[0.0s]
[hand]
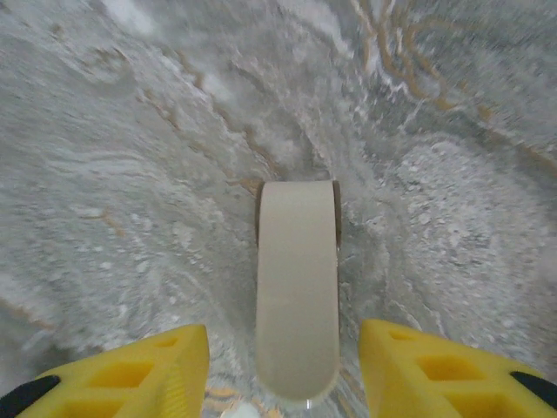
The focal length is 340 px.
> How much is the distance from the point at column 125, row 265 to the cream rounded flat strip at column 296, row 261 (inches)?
3.1 inches
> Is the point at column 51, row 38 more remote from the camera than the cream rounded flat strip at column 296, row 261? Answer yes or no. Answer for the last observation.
yes
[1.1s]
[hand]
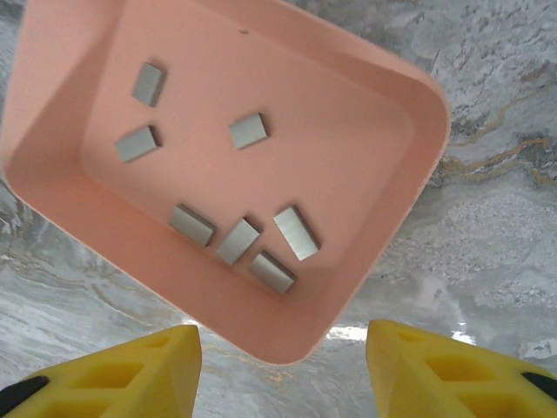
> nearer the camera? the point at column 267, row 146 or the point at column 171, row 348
the point at column 171, row 348
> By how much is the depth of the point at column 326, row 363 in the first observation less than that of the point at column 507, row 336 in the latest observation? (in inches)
2.9 inches
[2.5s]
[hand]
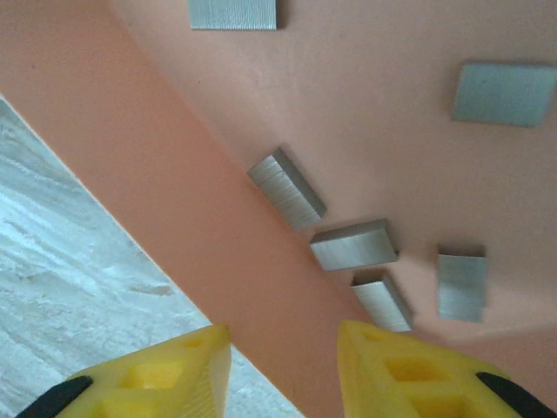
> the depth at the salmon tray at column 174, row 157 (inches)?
4.2 inches
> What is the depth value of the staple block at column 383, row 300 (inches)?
4.7 inches
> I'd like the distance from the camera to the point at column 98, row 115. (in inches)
3.8 inches
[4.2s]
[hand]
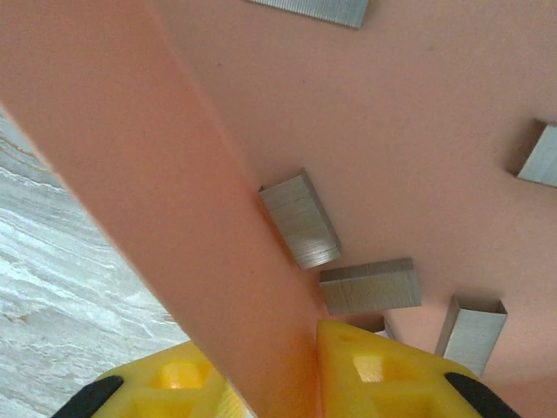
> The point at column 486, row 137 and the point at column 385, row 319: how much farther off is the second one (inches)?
1.1 inches
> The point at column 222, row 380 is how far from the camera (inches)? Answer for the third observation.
3.3 inches
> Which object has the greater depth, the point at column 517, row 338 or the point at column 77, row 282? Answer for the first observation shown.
the point at column 77, row 282
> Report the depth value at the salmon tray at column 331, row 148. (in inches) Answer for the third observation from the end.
6.4 inches
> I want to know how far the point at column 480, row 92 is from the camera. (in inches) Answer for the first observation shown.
5.1 inches
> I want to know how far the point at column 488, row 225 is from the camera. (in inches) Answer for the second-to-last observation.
4.1 inches
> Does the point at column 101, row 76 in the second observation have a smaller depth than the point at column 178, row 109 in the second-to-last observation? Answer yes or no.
no
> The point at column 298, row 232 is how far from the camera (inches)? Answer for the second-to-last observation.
4.9 inches
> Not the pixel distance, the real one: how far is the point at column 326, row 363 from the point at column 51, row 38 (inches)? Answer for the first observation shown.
7.0 inches
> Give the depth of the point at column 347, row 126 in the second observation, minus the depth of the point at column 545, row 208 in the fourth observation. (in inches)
3.1 inches
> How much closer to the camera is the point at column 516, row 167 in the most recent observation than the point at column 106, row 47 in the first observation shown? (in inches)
2.9 inches
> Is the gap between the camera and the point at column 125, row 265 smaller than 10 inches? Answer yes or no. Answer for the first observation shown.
yes
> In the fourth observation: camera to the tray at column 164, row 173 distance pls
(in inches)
2.4 inches
